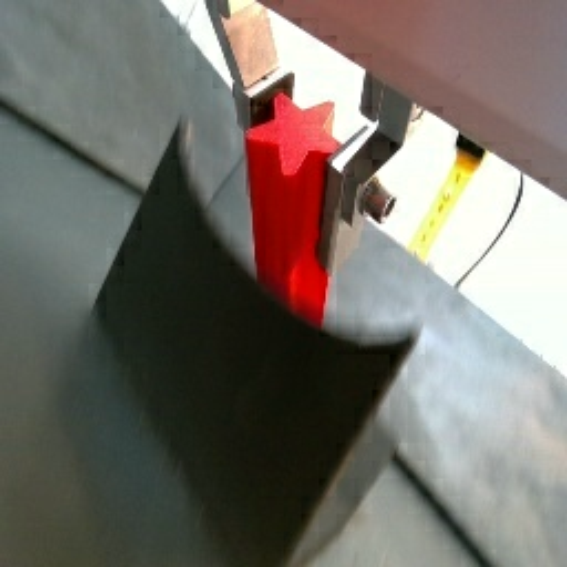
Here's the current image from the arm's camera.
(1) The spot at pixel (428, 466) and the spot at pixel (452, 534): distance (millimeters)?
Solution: 40 mm
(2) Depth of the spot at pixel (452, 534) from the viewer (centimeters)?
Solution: 26.0 cm
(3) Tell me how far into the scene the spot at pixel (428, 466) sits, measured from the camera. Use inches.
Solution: 11.3 in
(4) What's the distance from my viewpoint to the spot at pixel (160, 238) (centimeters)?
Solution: 14.5 cm
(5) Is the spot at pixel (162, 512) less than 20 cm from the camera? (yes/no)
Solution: yes
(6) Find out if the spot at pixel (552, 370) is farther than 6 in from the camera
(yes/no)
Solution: yes
